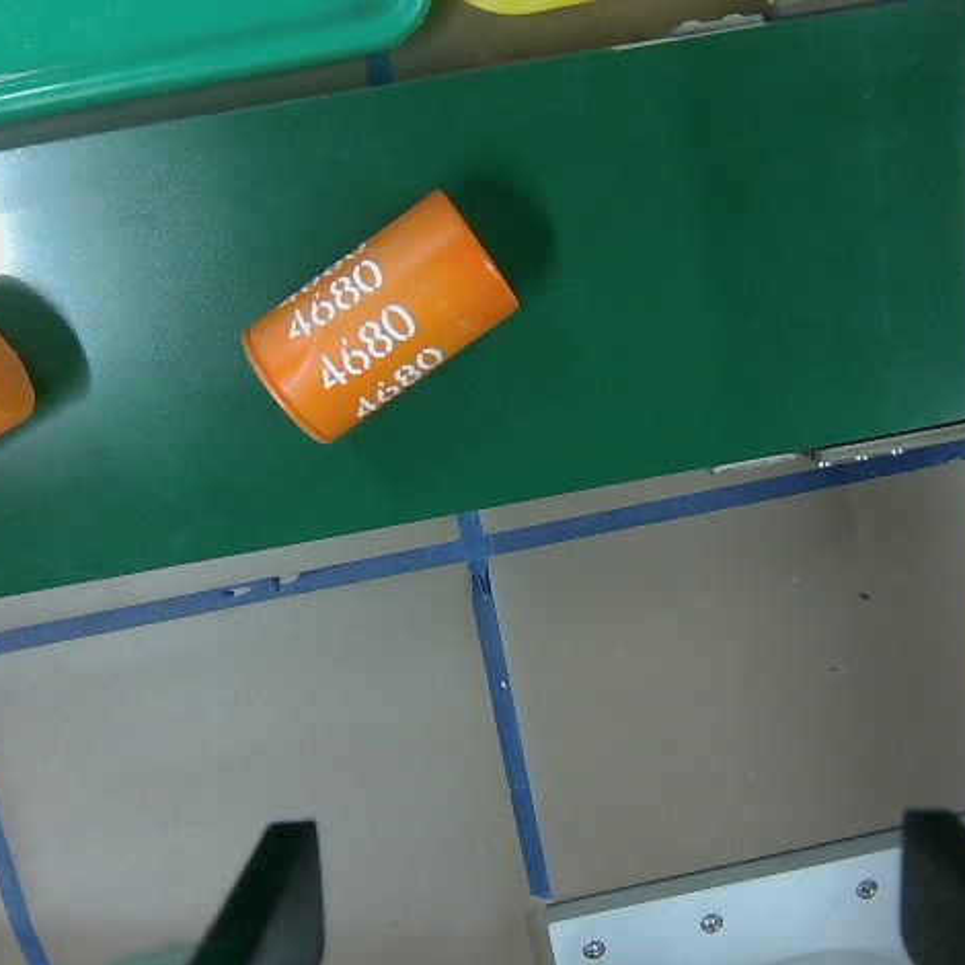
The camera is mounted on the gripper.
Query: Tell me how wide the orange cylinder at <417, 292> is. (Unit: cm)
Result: Approx. 4.6cm
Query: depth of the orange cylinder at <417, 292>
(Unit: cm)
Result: Approx. 29.9cm
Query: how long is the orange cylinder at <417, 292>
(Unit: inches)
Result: Approx. 3.2in
